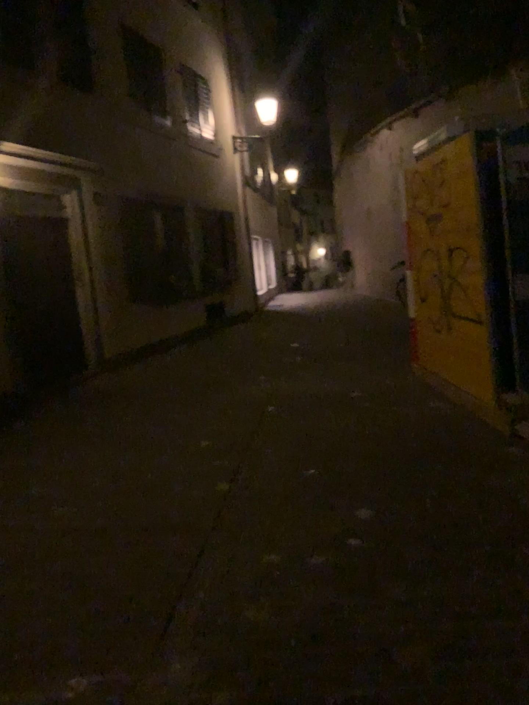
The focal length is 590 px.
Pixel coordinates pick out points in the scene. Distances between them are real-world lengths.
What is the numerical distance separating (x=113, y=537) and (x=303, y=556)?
1141 millimetres

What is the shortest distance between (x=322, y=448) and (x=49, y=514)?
2.00m

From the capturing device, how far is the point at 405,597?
8.20 ft

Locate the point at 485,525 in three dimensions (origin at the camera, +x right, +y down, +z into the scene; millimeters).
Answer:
(1121, 917, 3002)

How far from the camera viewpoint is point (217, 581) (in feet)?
9.27

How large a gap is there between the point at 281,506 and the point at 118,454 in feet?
5.86

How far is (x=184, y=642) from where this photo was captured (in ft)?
7.87

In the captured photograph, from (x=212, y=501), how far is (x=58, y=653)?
58.3 inches

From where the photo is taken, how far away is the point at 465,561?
8.86ft

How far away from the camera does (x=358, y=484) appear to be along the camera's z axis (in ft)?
12.4

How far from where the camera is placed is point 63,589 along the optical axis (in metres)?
2.88

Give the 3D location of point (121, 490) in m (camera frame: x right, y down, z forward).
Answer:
(-0.97, 1.00, 4.06)

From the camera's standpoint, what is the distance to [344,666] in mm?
2129

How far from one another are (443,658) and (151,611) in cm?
126

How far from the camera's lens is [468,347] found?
4906 millimetres

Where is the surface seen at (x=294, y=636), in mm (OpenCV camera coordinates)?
(125, 1150, 2342)

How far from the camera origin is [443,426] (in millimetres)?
4652
